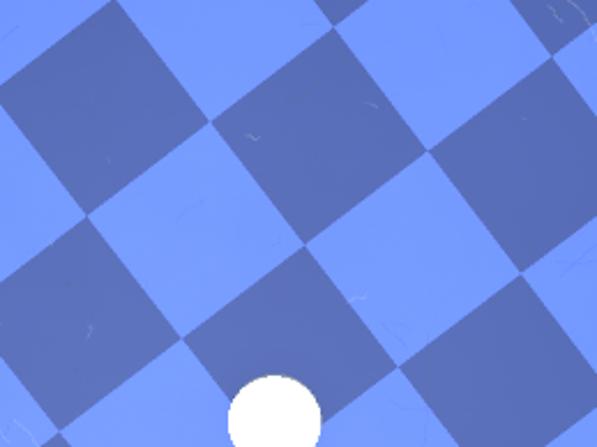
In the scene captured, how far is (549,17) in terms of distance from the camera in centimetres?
19.9

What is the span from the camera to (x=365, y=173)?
0.667 feet

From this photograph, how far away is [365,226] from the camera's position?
0.672 feet

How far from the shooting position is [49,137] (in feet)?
0.666

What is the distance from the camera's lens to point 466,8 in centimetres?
19.9

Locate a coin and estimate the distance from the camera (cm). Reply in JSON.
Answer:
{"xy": [275, 420], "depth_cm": 20.8}

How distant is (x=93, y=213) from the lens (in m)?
0.205
